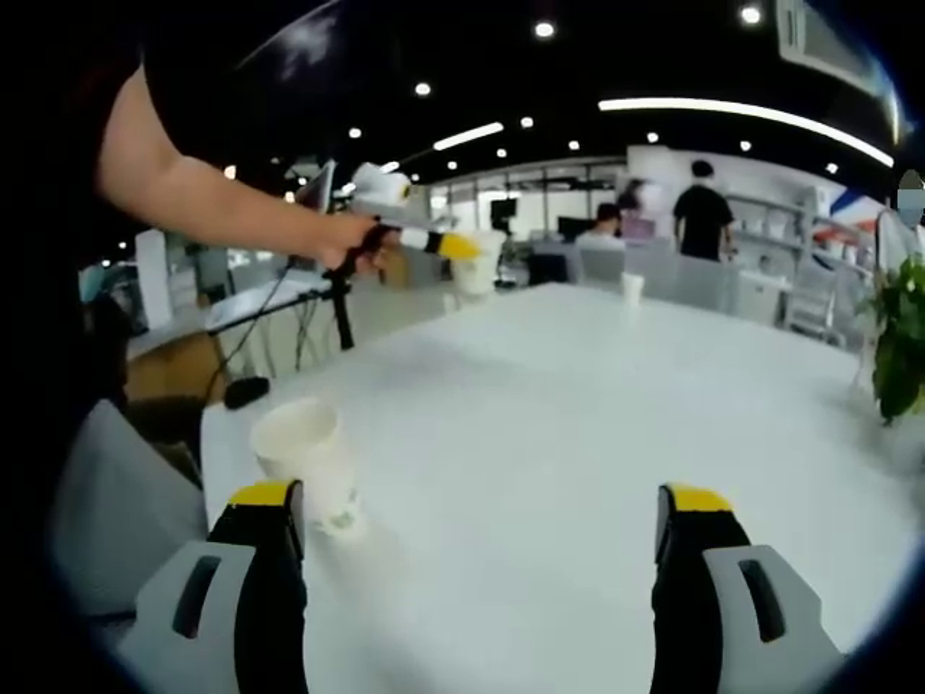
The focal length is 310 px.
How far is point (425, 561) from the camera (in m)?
0.191
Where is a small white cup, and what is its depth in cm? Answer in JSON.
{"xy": [633, 282], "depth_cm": 80.6}
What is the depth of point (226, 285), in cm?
434.2
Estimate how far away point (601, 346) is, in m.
0.557
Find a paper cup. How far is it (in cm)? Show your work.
Position in the image: (473, 275)
Endpoints: (468, 295), (482, 233)
Size in the image = sqrt((482 - 468)^2 + (295 - 233)^2) = 64 px
True size ≈ 8.4 cm
Distance = focal length * true size / size in the image = 310 * 8.4 / 64 = 40.7 cm
